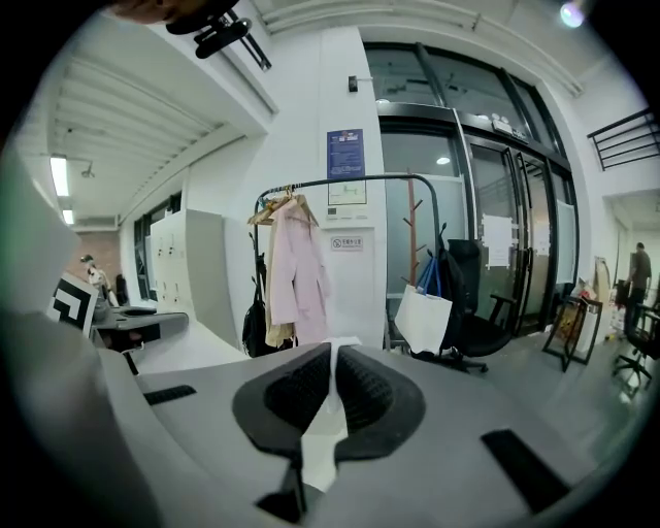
- the white bag located at 425,318 distance to camera: 2.1 feet
- closer: the point at 230,235 or the pink garment located at 300,273: The pink garment located at 300,273
- the point at 203,195 distance from viewpoint: 4.6 feet
- depth gap the point at 388,193 vs the point at 369,194: 1.0 feet
- the point at 226,308 range from camera: 4.7 feet
- the point at 467,189 distance to camera: 4.0 feet
